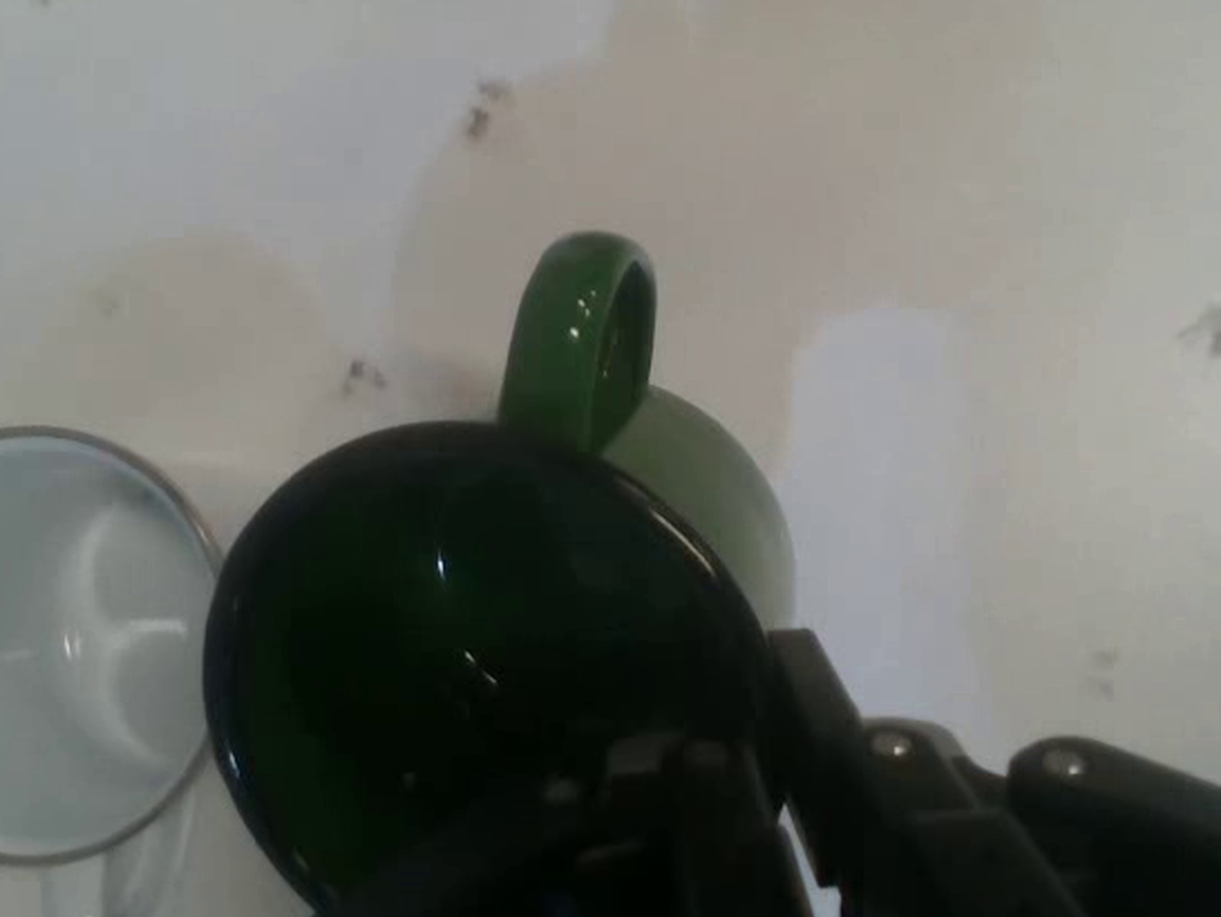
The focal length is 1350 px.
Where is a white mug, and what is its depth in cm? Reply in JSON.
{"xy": [25, 647], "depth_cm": 33.9}
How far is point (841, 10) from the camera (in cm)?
31.6
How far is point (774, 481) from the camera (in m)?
0.32
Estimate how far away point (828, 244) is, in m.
0.32
